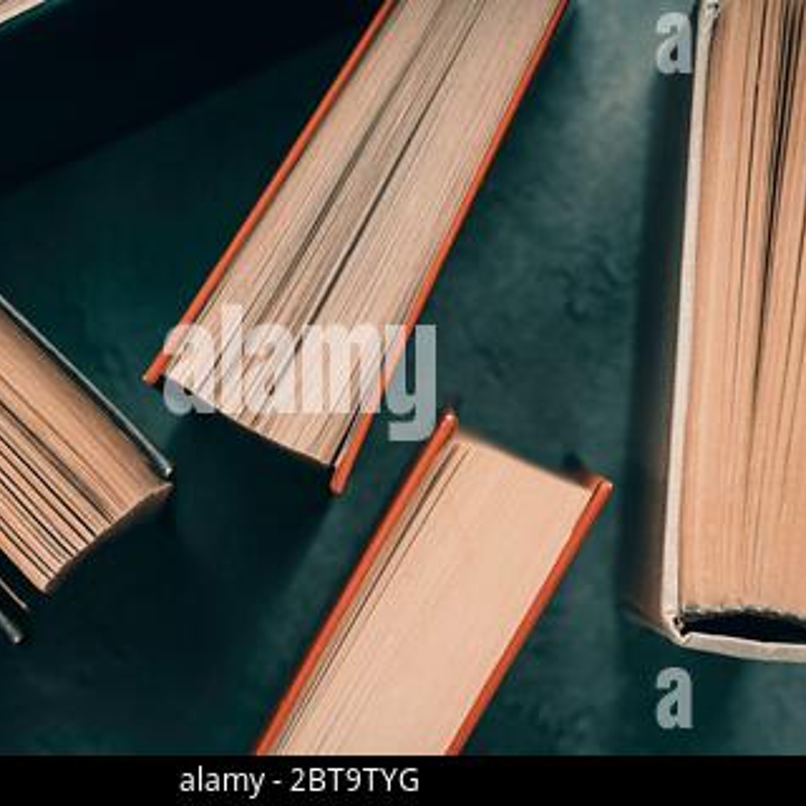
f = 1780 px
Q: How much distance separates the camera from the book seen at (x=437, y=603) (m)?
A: 0.330
